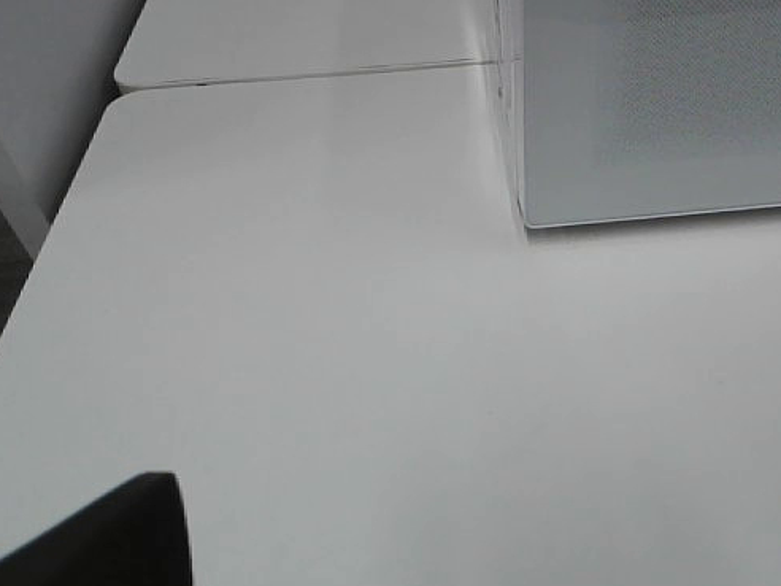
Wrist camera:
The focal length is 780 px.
Operator: For the fingers to point straight at the microwave at [654, 94], how much horizontal and vertical travel is needed?
Robot: 9.6 centimetres to the right and 3.4 centimetres up in the tool frame.
Operator: If we only count the gripper's forward direction, how far is the microwave at [654, 94] from the fingertips?
Robot: 36.3 centimetres ahead.
